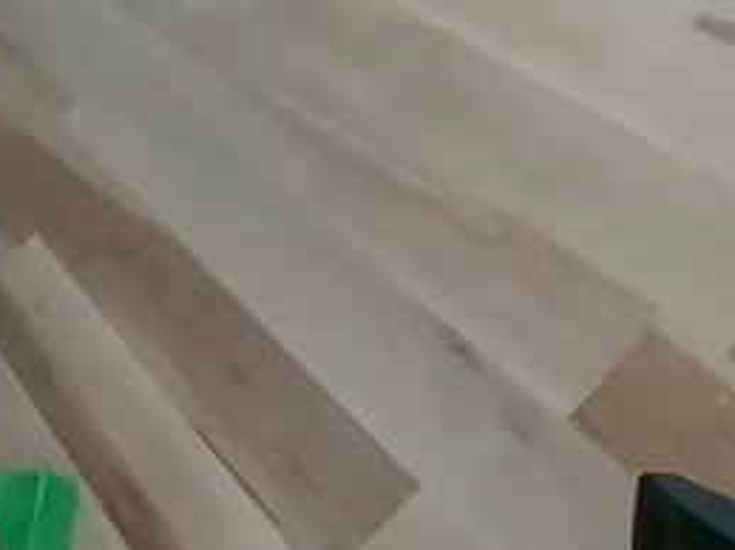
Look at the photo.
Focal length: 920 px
**Question:** Which is closer: the point at <395, 517>, the point at <285, 284>?
**Answer:** The point at <395, 517>

**Question:** Depth-wise, how much farther is the point at <137, 194> than the point at <324, 469>?
**Answer:** Around 107 mm

**Question:** Does the point at <628, 248> lie beyond 570 mm of the camera? (Y/N)
**Answer:** N

**Question:** Quick one: depth of the point at <673, 92>?
**Answer:** Around 319 mm

**Question:** What distance is the point at <146, 525> from the camera at?
**Answer:** Around 314 mm

